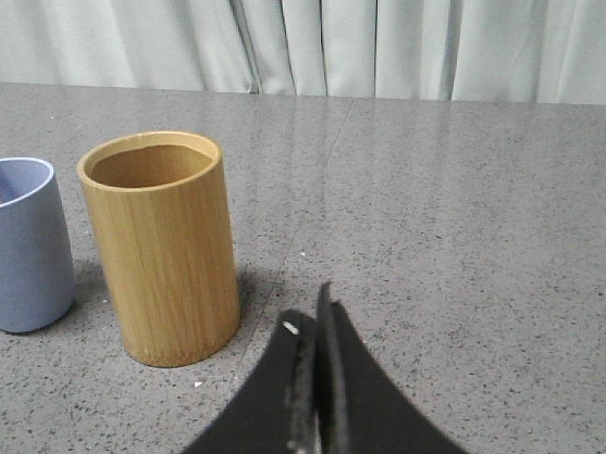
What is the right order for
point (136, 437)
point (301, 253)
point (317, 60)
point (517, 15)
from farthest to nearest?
1. point (317, 60)
2. point (517, 15)
3. point (301, 253)
4. point (136, 437)

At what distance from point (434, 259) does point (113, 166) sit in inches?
9.98

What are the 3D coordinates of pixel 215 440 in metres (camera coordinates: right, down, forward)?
(-0.011, 0.027, 0.070)

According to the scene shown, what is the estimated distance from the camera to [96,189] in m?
0.28

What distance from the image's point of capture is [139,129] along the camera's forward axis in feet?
2.29

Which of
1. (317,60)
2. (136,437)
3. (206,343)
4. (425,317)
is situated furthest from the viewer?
(317,60)

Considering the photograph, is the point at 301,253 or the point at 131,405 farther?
the point at 301,253

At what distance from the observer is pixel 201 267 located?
316 millimetres

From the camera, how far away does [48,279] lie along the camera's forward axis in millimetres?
364

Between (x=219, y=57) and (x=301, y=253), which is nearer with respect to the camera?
(x=301, y=253)

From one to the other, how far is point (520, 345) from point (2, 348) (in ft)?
1.12

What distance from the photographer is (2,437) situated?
1.010 feet

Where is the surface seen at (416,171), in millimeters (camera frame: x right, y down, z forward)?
(121, -60, 570)

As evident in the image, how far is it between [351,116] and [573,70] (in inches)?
11.58

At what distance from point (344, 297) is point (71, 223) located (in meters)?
0.27

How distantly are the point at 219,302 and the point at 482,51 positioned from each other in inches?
21.79

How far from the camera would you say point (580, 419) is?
11.97 inches

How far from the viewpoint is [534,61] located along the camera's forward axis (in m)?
0.71

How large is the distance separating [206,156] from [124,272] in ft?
0.28

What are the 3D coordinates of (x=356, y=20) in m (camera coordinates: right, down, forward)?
(0.073, -0.283, 0.721)

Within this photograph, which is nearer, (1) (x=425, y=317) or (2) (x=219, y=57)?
(1) (x=425, y=317)

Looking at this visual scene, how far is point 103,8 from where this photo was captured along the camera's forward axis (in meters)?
0.80

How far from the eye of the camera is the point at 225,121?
2.337 ft
